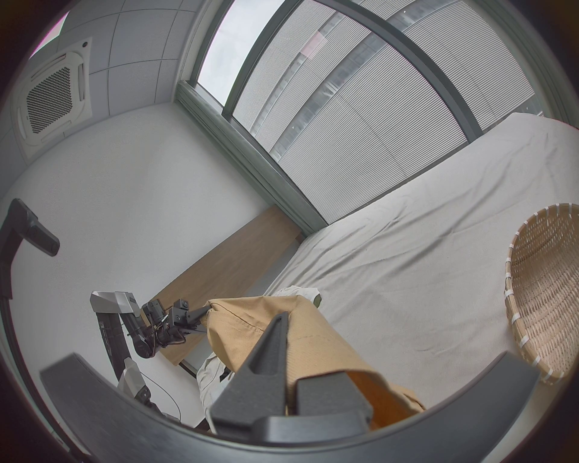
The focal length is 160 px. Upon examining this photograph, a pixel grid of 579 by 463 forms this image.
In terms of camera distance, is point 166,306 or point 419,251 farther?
point 166,306

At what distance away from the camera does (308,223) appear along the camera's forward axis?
4.882 ft

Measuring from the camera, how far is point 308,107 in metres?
1.02

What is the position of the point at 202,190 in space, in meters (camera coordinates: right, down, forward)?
(-0.783, -0.381, 1.274)

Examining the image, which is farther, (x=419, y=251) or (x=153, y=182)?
(x=153, y=182)

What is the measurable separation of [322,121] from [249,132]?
32.43 inches

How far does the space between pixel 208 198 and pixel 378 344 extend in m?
1.47

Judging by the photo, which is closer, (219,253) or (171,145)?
(219,253)

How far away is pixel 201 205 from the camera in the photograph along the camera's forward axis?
1.22 metres

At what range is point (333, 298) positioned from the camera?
0.52 meters

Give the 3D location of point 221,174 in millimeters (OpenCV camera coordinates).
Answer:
(-679, -585, 1452)

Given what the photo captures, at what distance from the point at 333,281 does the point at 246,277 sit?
2.374ft

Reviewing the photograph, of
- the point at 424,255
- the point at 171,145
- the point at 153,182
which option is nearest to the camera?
the point at 424,255

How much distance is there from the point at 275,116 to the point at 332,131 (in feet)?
1.82

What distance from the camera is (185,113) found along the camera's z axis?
1449 millimetres

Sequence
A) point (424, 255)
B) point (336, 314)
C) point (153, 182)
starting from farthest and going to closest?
point (153, 182) > point (336, 314) > point (424, 255)

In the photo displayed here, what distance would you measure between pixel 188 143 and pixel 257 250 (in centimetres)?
136.7

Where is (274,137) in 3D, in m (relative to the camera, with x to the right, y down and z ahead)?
(-0.140, -0.897, 1.338)

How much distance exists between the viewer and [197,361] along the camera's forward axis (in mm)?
719

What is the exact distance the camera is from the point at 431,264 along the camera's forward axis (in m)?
0.31

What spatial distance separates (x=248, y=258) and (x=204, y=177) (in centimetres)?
88.3

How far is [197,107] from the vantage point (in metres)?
1.29

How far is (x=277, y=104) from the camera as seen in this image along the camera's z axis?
1134 mm
